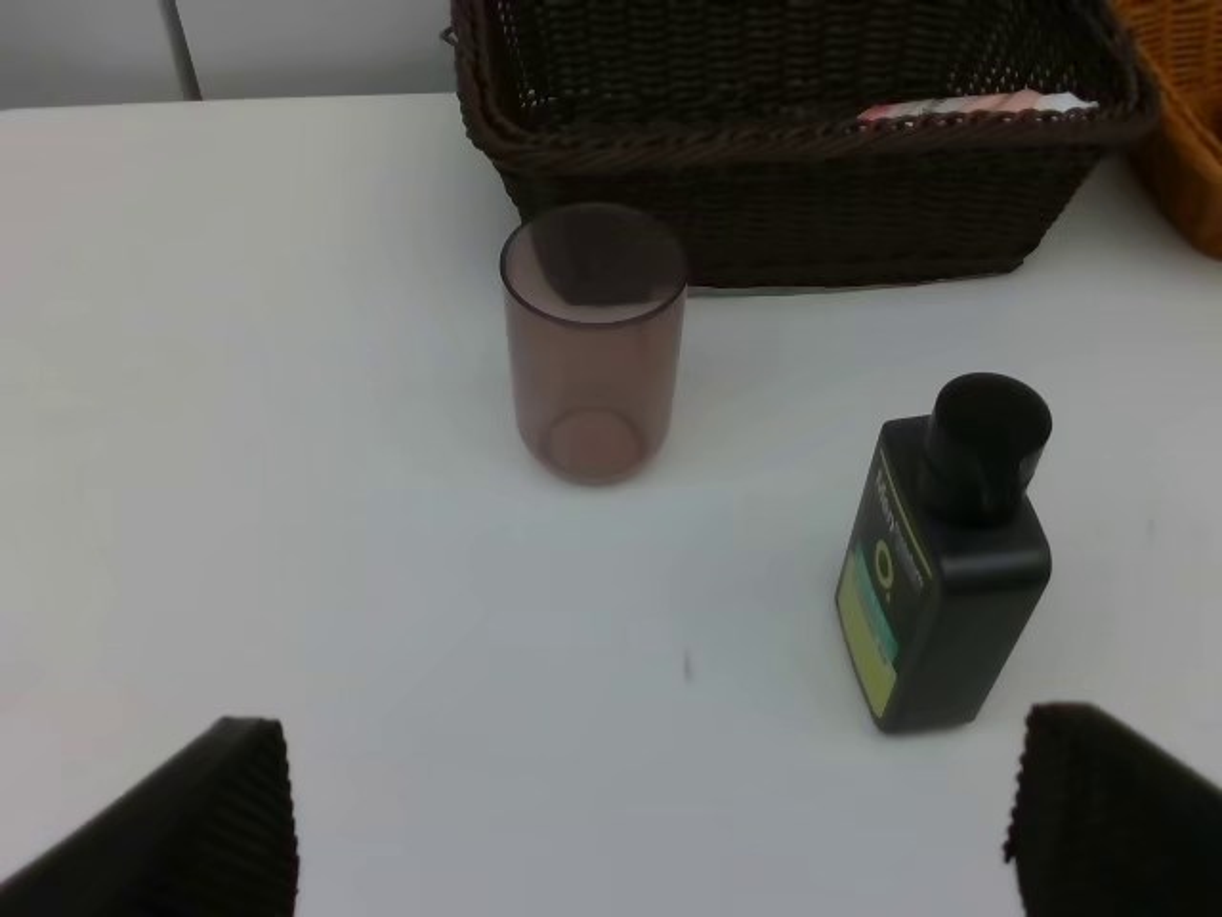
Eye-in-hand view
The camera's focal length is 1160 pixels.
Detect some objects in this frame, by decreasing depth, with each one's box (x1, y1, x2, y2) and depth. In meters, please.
1. dark brown wicker basket: [451, 0, 1157, 287]; 0.629 m
2. translucent brown cup: [500, 204, 685, 483]; 0.440 m
3. black bottle: [836, 374, 1052, 732]; 0.332 m

